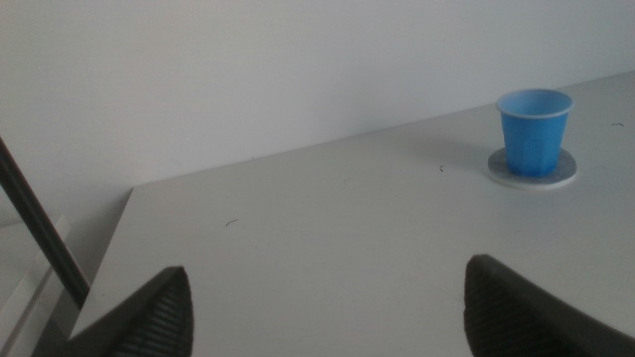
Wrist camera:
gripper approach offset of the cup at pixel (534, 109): 37.5 centimetres.
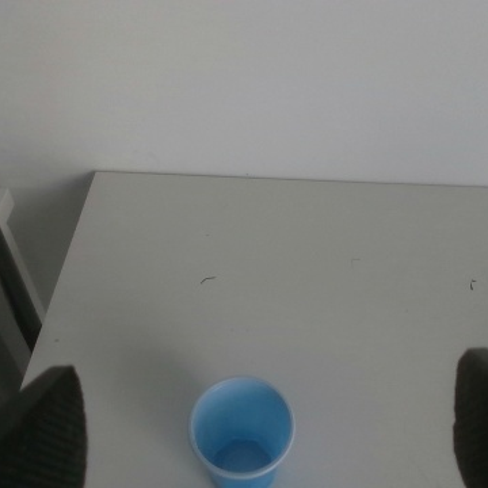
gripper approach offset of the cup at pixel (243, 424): 27.7 centimetres.
